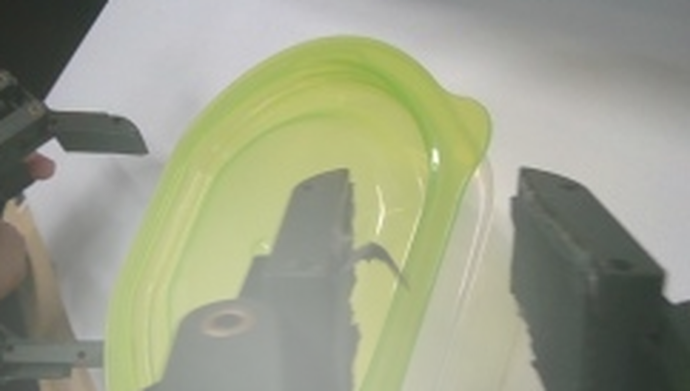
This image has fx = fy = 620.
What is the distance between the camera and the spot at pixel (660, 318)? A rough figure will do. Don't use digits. Seven centimetres.
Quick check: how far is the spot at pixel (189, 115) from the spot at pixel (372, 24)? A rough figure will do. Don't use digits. Twelve centimetres.
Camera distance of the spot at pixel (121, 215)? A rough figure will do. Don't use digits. Thirty-two centimetres.
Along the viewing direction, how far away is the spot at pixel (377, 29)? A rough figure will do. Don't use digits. Twenty-four centimetres.
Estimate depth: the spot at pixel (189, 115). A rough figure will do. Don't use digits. Thirty-two centimetres.
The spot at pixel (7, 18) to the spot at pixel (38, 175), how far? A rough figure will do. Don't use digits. Ninety-five centimetres.
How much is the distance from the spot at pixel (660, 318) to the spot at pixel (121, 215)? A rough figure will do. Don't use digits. Twenty-nine centimetres.
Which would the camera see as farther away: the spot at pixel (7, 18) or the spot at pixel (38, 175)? The spot at pixel (7, 18).
